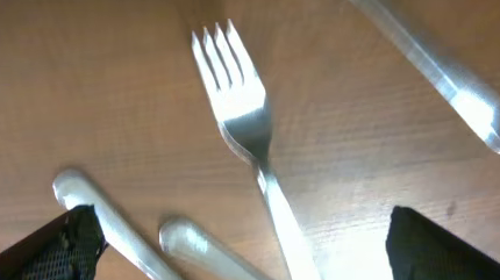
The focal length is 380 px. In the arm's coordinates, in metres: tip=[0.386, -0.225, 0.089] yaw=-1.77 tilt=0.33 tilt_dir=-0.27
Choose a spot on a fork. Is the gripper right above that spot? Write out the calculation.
Fork: pixel (236, 93)
Spot straight below the gripper: (235, 136)
Error right in the picture ≈ 0.001 m
Error up in the picture ≈ 0.023 m
Picture right, in the arm's axes = (cos(yaw), sin(yaw)) = (cos(-1.77), sin(-1.77)) = (-0.198, -0.980)
Picture up, in the arm's axes = (-sin(yaw), cos(yaw)) = (0.980, -0.198)
Move = error right × picture right + error up × picture up = 0.001 × (-0.198, -0.980) + 0.023 × (0.980, -0.198) = (0.022, -0.006) m
Goal = tip + move = (0.386, -0.225) + (0.022, -0.006) = (0.408, -0.231) m
Length of the move = √(0.022² + (-0.006)²) = 0.023 m
Lined up (within 0.02 m)? 0.023 ≥ 0.02, so no
